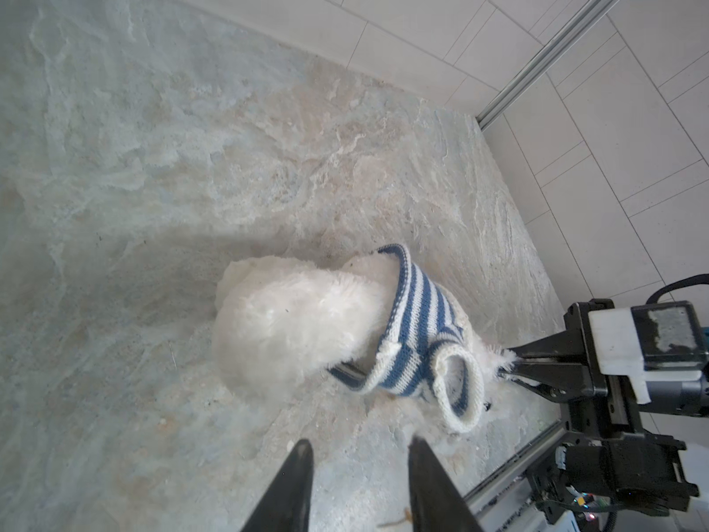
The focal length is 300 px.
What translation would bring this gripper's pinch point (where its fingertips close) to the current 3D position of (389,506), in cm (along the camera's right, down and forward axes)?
(3.8, 19.0, 21.9)

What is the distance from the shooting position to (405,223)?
516 mm

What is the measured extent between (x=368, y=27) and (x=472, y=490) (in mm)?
745

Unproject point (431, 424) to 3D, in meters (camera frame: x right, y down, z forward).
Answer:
(0.102, 0.197, 0.379)

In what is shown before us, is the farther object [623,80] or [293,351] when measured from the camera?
[623,80]

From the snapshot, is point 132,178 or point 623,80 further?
point 623,80

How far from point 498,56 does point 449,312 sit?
76.4 centimetres

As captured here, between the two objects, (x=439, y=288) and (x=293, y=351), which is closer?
(x=293, y=351)

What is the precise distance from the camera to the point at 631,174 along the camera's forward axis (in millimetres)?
640

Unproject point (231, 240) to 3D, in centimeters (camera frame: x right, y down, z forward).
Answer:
(-13.9, -2.5, 34.3)

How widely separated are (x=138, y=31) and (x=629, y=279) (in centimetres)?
96.5

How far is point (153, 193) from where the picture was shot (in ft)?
1.06

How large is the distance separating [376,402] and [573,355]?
21.0 centimetres

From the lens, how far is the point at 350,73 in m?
0.61

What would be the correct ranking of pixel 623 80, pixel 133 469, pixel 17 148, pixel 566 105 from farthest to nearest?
pixel 566 105 → pixel 623 80 → pixel 17 148 → pixel 133 469

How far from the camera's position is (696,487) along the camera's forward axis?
32.6cm

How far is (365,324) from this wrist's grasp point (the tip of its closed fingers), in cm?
9.9

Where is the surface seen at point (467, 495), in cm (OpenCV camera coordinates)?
(14.7, 27.9, 36.6)

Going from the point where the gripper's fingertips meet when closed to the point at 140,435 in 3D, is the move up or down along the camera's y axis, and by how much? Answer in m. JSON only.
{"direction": "down", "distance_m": 0.072}

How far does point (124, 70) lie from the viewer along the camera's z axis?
0.36 meters

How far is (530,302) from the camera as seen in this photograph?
2.055 feet

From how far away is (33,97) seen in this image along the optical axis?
0.30 meters

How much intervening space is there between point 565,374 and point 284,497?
0.805ft

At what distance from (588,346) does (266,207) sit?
1.179ft

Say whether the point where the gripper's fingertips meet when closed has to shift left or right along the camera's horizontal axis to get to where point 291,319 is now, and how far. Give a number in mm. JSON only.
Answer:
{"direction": "left", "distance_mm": 37}

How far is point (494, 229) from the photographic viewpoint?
2.196 feet

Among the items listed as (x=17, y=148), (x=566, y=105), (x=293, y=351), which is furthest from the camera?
(x=566, y=105)
